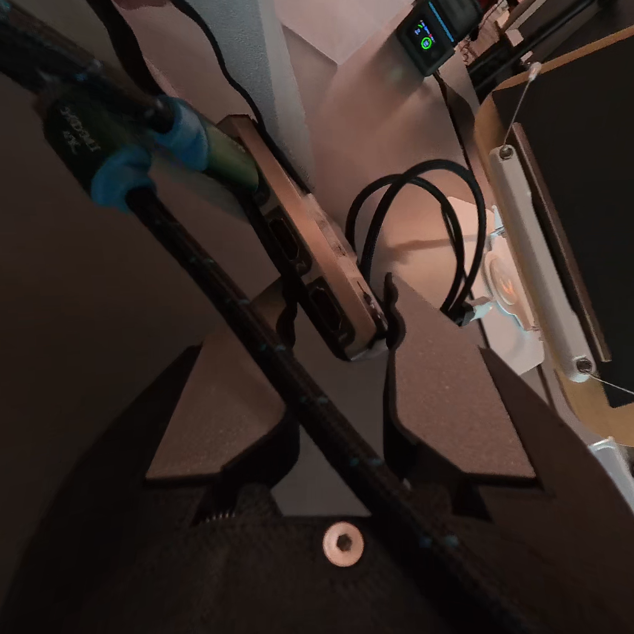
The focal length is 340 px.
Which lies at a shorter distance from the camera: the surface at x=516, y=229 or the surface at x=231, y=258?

Should be the surface at x=231, y=258.

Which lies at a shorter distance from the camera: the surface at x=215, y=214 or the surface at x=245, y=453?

Should be the surface at x=245, y=453.

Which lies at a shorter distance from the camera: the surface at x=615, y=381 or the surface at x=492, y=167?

Should be the surface at x=615, y=381.

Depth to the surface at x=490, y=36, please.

Depth: 3.487 metres.

